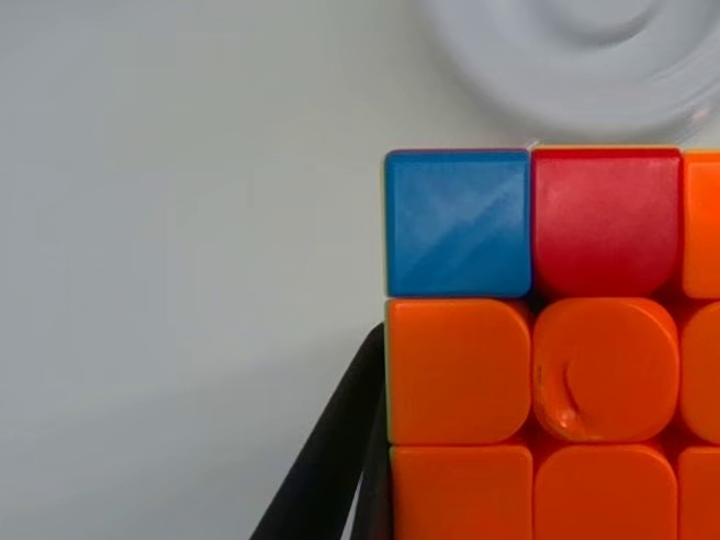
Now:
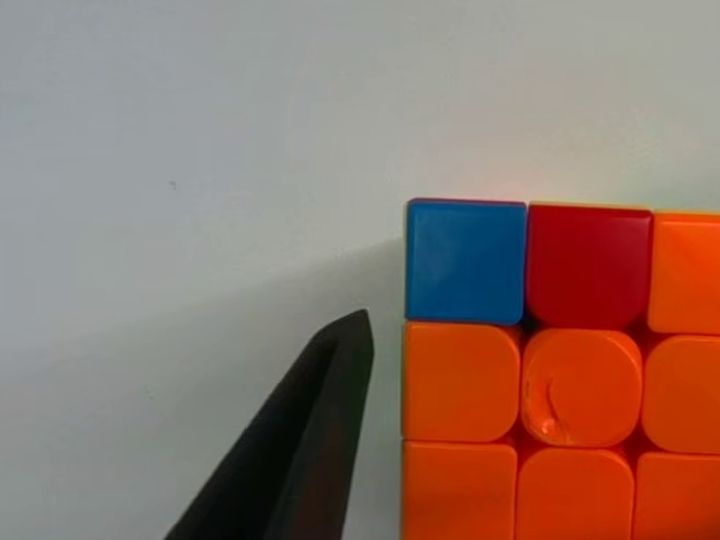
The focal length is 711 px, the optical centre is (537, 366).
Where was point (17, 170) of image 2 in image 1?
[171, 336]
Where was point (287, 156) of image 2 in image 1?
[351, 321]
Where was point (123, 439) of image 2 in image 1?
[234, 520]
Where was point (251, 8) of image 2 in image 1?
[329, 226]
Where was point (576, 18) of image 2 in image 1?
hidden
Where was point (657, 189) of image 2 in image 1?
hidden
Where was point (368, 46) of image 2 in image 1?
hidden
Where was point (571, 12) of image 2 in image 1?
hidden
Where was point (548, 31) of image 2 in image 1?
hidden
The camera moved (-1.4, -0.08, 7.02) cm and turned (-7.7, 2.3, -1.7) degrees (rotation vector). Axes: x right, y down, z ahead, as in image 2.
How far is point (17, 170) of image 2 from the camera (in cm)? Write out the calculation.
In image 1: (171, 336)
Lens distortion: too large to triangulate
Depth: about 16.1 cm
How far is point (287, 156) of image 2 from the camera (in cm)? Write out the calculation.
In image 1: (351, 321)
Lens distortion: small
With the camera's turn undone = (351, 321) rotated by (7.7, -2.3, 1.7) degrees = (319, 216)
Shift in y = 216 - 156 = 60 px
Pixels from centre = 216 - 366 = -150 px
Depth = (focal length * move down - pixels from centre * move ahead) / shift = (711 * (-0.08) - (-150) * 7.02) / 60 = (-56.88 - (-1053)) / 60 = 996.12 / 60 = 16.6 cm
